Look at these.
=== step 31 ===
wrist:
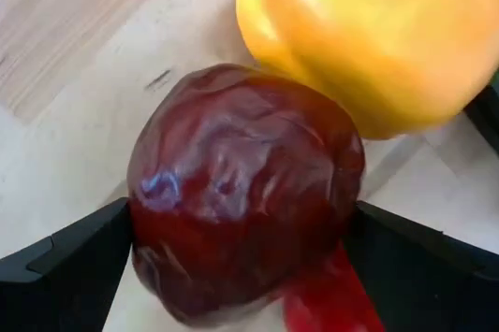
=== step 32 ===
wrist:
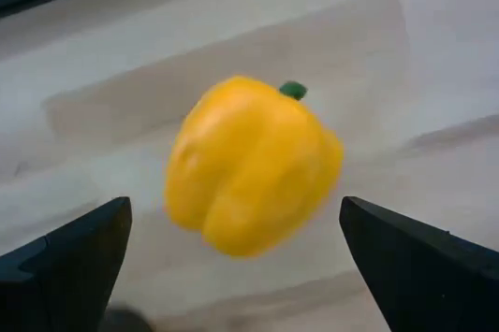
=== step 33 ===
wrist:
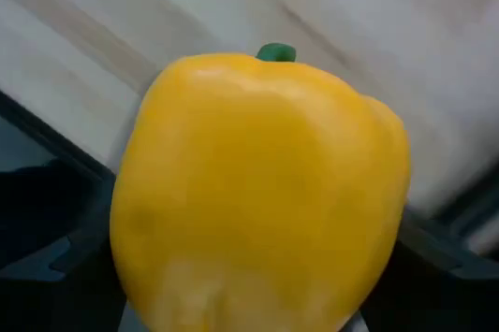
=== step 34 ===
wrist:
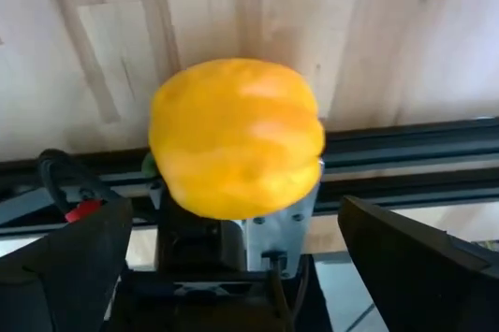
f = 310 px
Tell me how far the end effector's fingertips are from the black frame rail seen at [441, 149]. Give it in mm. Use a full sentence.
The separation between the fingertips and the black frame rail seen at [441, 149] measures 173 millimeters.
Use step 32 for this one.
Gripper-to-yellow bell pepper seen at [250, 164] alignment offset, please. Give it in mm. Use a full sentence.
The lateral and vertical move bringing the gripper in line with the yellow bell pepper seen at [250, 164] is 3 millimeters right and 16 millimeters up.
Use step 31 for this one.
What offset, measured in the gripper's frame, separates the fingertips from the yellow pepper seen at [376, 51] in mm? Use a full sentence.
To bring the fingertips to the yellow pepper seen at [376, 51], the gripper must move 36 millimeters right, 55 millimeters up and 4 millimeters back.
